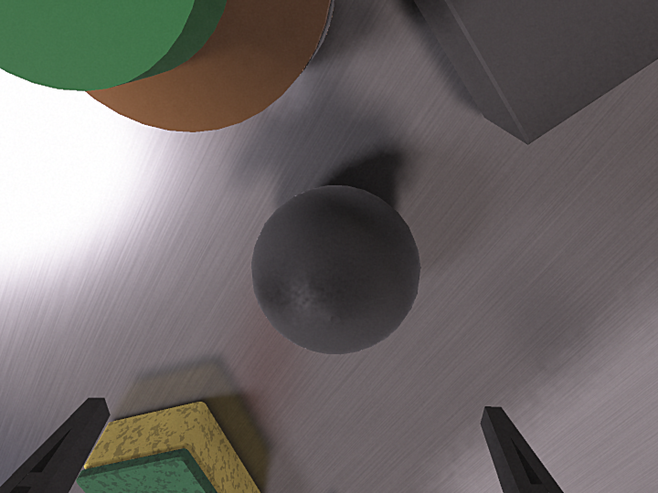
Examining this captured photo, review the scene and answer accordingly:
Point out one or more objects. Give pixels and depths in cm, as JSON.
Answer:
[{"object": "ball", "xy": [335, 269], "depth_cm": 11.8}, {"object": "sponge", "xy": [165, 456], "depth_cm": 18.9}]

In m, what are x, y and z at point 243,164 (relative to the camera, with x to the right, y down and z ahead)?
(-0.032, -0.030, 0.160)

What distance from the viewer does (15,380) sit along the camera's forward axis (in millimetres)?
212

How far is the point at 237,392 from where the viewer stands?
0.699ft

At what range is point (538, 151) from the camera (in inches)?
6.13

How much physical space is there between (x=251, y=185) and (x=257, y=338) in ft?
0.241

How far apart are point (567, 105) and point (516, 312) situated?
0.342 ft

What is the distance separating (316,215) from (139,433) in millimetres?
156

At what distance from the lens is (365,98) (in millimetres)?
148

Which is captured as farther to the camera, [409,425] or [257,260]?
[409,425]

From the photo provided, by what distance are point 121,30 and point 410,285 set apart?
0.341 feet

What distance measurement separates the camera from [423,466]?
0.236 meters

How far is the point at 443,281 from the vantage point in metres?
0.182

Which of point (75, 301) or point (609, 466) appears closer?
point (75, 301)

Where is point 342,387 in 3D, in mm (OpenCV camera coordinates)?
(6, 69, 210)

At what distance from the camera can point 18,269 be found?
183 millimetres

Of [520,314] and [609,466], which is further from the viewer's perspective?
[609,466]

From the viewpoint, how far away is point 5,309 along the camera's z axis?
19.2 centimetres
